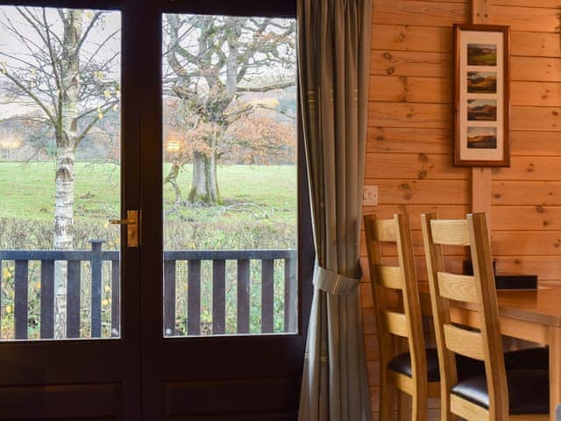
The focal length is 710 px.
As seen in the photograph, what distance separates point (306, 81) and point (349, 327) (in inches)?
44.3

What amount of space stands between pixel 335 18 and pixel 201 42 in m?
0.64

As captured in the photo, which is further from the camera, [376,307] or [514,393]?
[376,307]

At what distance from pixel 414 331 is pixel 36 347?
1.67 m

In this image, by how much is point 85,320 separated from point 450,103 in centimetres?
199

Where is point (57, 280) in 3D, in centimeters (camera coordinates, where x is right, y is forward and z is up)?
(-101, 322, -32)

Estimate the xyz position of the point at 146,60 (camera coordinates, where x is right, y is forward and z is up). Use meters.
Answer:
(-0.61, 3.25, 0.69)

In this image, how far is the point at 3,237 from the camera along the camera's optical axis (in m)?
3.19

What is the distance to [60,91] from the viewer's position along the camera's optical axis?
3230mm

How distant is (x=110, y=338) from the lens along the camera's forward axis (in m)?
3.23

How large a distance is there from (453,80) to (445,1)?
0.38 metres

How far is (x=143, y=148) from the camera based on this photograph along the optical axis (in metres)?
3.24

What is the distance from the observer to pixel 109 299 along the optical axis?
3.24 meters

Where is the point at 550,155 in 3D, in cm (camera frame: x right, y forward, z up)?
(133, 350, 27)

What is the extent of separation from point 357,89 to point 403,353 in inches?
46.8

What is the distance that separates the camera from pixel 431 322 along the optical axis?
130 inches

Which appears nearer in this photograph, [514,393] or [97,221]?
[514,393]

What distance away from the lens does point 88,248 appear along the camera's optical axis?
3.24m

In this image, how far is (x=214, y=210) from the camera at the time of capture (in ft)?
11.0

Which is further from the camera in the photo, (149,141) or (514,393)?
(149,141)

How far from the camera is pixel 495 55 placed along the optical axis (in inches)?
135
